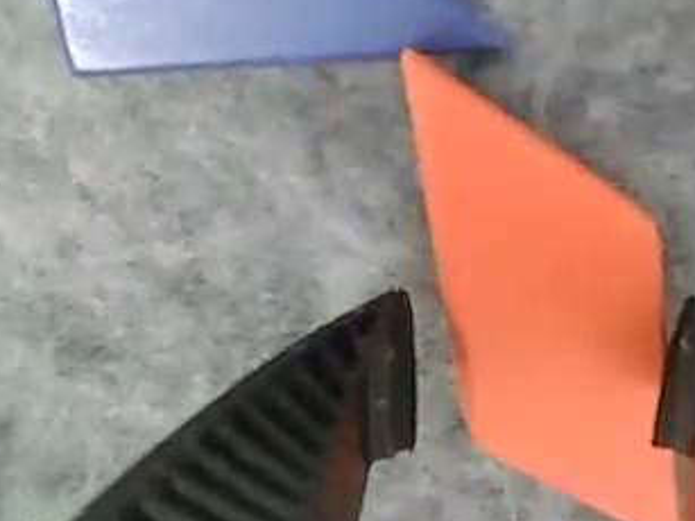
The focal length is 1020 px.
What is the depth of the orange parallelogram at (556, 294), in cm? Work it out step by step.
Physical size: about 2.6 cm
Opposite edges: (448, 314), (665, 276)
Size in the image = sqrt((665 - 448)^2 + (314 - 276)^2) = 220 px
Depth = focal length * physical size / size in the image = 1020 * 2.6 / 220 = 12.1 cm
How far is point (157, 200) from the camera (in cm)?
12.5
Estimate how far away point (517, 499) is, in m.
0.141
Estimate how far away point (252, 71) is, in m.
0.120
